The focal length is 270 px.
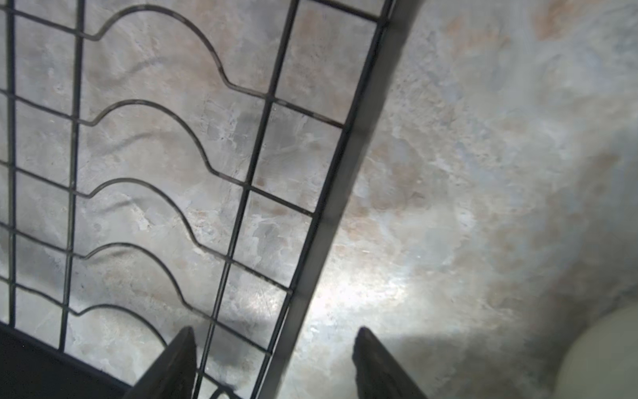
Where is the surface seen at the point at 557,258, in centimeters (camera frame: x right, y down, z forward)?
(11.1, 2.6, 14.7)

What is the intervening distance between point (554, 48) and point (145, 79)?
0.188m

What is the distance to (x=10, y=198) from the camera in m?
0.150

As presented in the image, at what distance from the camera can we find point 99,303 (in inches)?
6.58

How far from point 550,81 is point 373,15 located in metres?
0.078

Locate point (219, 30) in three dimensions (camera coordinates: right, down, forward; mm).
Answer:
(-50, -78, 123)

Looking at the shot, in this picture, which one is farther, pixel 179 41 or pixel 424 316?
pixel 424 316

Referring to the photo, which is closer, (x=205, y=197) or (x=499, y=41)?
(x=499, y=41)

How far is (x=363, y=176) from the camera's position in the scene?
0.140m

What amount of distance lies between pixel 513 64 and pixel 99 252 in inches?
9.62

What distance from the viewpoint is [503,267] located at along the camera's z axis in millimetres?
150

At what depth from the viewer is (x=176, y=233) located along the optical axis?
0.152 m

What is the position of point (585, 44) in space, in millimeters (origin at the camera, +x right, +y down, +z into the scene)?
(105, -58, 123)

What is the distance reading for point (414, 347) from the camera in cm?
16.3

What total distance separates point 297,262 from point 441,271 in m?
0.076

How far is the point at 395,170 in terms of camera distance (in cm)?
13.9

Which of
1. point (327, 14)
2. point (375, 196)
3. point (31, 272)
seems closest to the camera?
point (327, 14)

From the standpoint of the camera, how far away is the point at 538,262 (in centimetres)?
14.8

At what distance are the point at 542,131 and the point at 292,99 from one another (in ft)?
0.365

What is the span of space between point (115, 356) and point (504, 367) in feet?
0.814

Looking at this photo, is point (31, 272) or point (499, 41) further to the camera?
point (31, 272)

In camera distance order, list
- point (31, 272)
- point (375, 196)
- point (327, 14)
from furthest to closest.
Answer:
point (31, 272), point (375, 196), point (327, 14)

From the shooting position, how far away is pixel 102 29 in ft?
0.406
